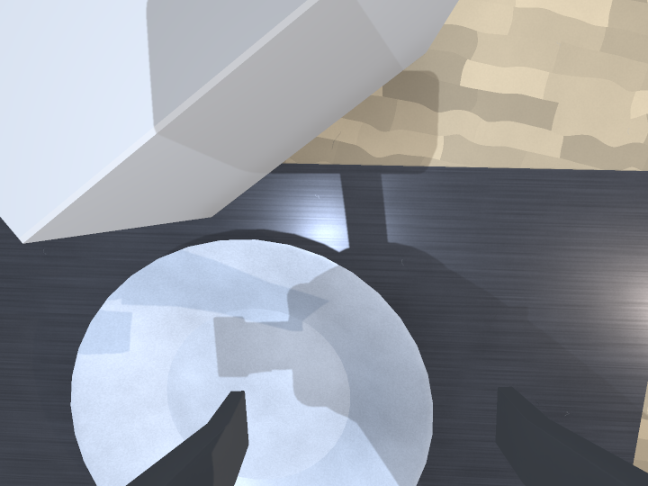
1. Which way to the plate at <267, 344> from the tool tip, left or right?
Left!
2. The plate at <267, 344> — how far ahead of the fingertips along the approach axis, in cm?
Close to 4.8 centimetres.
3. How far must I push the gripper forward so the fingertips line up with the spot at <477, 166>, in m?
0.053 metres along the approach axis.
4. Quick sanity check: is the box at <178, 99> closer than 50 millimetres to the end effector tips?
No.
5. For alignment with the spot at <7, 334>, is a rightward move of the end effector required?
No.
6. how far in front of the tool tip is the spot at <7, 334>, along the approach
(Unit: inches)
Around 2.0 inches to go.
